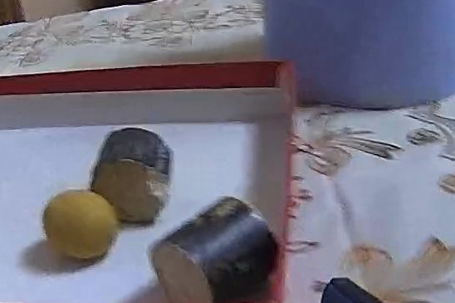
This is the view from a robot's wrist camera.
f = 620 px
Turned upside down by a half turn, would the image show the small yellow fruit at pixel [80, 224] in its right half?
Answer: yes
To push the small yellow fruit at pixel [80, 224] off the nearer of the photo's left and right edges, which side of it do I poke, right or left?
Answer: right
